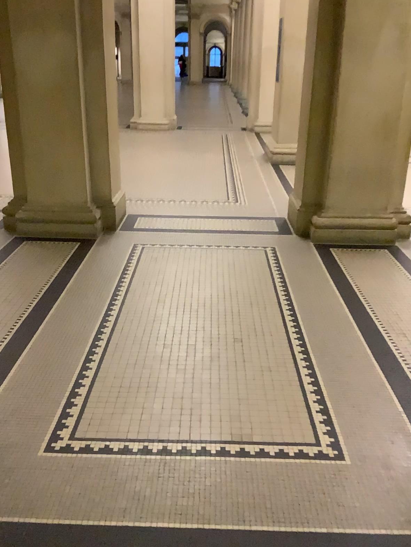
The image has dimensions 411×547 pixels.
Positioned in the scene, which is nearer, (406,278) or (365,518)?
(365,518)

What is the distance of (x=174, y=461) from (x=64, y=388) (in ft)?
2.45

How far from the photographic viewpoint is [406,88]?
4535mm

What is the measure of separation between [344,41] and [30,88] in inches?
101

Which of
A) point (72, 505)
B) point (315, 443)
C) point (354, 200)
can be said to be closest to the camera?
point (72, 505)

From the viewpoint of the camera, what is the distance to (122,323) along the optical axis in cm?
333

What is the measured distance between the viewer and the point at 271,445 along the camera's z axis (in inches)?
90.1

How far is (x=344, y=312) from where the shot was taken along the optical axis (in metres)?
3.53

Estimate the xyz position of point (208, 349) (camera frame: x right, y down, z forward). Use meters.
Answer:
(0.02, 0.42, 3.06)

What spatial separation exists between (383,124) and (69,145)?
2668 millimetres

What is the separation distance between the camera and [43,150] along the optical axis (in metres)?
4.74

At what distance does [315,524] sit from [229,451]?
0.47 metres

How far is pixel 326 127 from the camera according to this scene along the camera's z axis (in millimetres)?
4680

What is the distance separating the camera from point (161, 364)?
2.89 meters

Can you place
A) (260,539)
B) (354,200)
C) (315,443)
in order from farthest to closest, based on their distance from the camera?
(354,200) > (315,443) > (260,539)

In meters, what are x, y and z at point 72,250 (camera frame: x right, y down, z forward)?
(-1.10, -0.19, 4.57)

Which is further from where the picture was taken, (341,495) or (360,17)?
(360,17)

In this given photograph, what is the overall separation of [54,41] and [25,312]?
7.75ft

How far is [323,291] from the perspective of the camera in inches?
151

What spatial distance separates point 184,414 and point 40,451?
63 cm

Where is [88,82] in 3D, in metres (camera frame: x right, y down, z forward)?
(-1.00, -1.63, 4.73)

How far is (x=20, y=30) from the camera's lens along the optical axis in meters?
4.40

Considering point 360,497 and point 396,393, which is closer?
point 360,497
